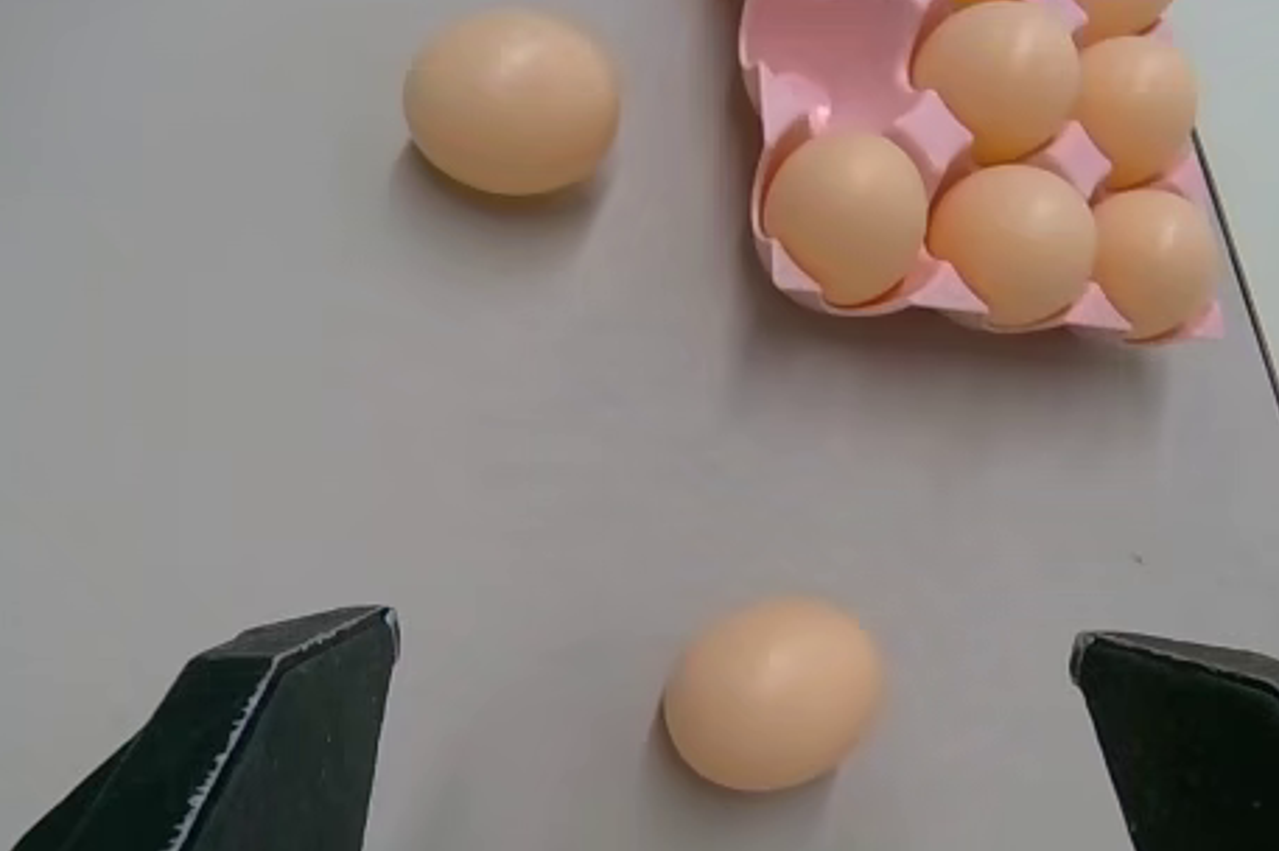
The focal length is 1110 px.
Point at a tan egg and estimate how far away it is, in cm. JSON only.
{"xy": [1011, 228], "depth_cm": 26.2}
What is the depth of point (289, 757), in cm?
7.4
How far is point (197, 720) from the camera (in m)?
0.069
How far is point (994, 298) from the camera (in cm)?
26.4
